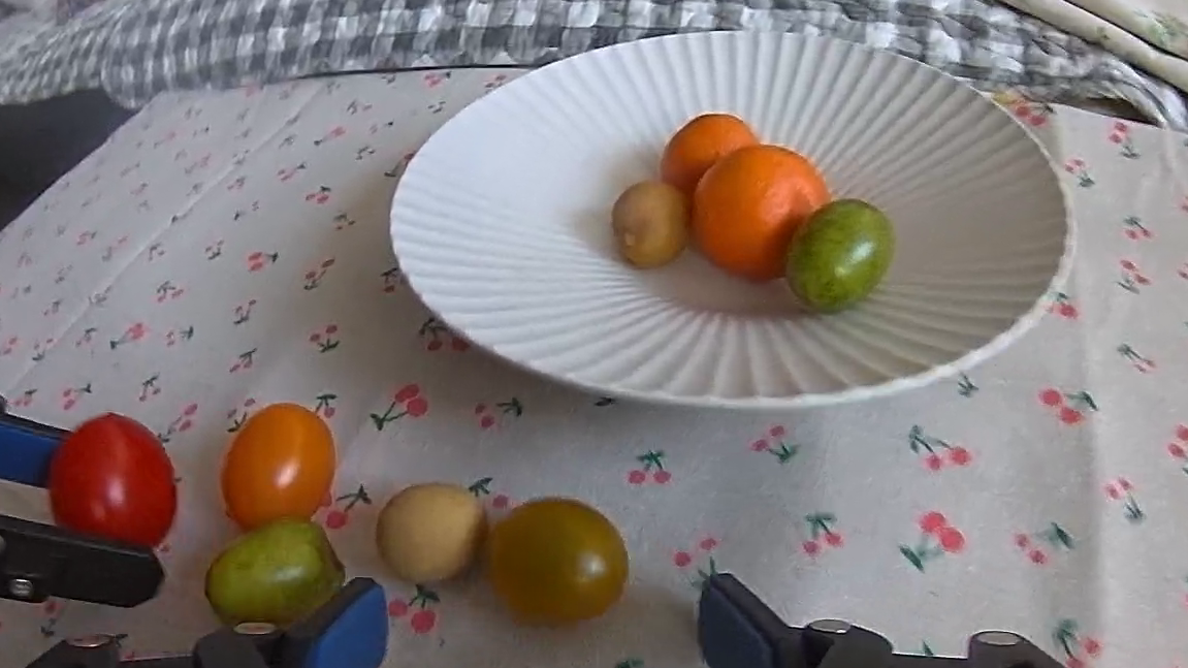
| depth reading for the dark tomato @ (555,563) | 16.3 centimetres |
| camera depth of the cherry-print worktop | 15.8 centimetres |
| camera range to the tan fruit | 17.6 centimetres |
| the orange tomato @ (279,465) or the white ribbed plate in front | the orange tomato |
